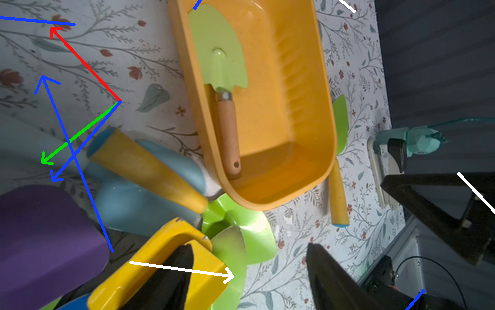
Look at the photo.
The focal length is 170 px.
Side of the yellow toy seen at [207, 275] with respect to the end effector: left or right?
The answer is left.
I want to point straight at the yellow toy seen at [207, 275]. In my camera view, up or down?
Down, toward the yellow toy seen at [207, 275].
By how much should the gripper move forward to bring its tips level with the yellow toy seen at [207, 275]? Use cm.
About 4 centimeters, forward only.
